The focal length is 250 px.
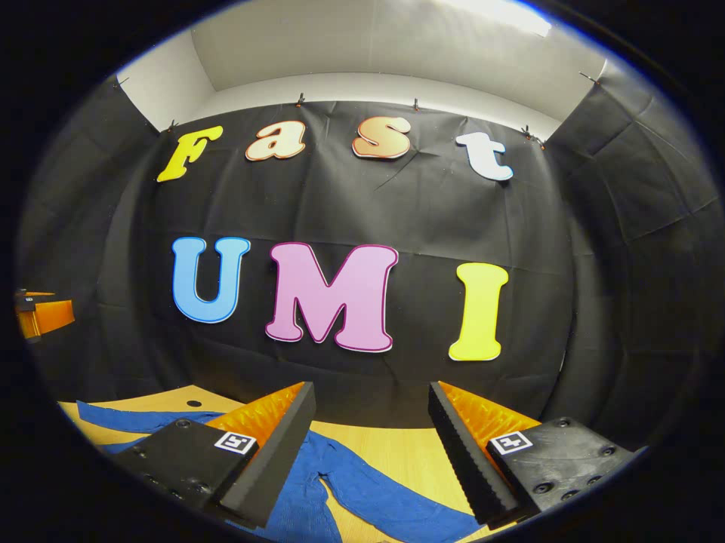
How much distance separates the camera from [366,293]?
2.051ft

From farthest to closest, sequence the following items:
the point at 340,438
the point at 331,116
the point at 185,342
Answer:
the point at 331,116, the point at 185,342, the point at 340,438

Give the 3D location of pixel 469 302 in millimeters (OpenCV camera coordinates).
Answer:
(285, 94, 592)

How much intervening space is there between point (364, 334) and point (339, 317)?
0.083 metres

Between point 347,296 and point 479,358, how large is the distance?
419 mm

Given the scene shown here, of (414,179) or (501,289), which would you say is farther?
(414,179)

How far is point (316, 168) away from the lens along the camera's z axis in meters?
0.705

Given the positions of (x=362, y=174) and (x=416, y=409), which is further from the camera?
(x=362, y=174)

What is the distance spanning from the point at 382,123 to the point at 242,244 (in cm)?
70.8

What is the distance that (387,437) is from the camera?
54.4 cm

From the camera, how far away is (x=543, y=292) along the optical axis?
57.5 centimetres

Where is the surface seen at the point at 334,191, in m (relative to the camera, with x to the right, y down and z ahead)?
(-0.083, -0.272, 0.685)

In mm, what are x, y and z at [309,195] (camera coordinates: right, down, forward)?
(-163, -265, 694)

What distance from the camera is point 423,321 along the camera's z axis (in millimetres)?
600

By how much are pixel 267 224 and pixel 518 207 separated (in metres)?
0.808

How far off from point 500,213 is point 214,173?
1.035 metres

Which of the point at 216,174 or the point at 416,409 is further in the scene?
the point at 216,174

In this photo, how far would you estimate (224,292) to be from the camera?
0.673 m

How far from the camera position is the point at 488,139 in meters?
0.708

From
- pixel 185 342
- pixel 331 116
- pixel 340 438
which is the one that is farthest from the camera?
pixel 331 116

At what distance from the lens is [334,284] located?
639 millimetres

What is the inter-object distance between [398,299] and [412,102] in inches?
38.59

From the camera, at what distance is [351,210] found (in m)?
0.669
